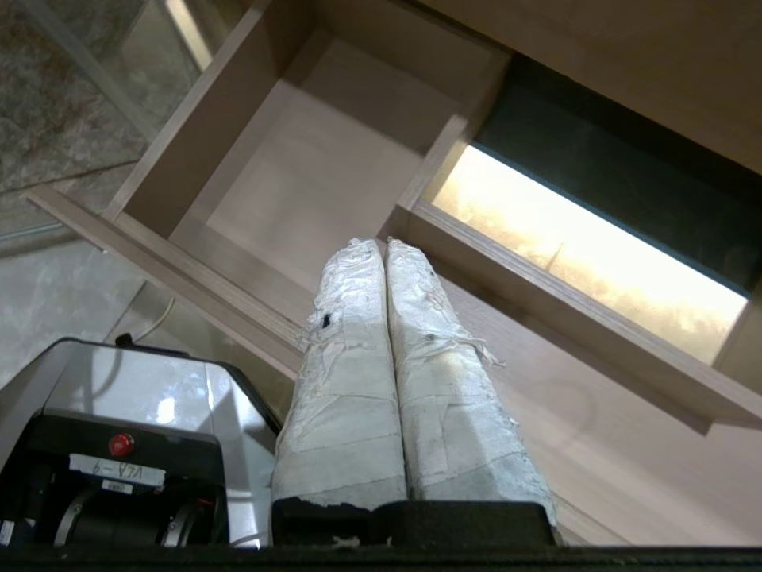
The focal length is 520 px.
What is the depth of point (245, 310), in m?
0.505
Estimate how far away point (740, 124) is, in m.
0.414
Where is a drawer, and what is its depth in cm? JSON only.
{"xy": [301, 157], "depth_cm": 66.1}
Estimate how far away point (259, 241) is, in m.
0.649
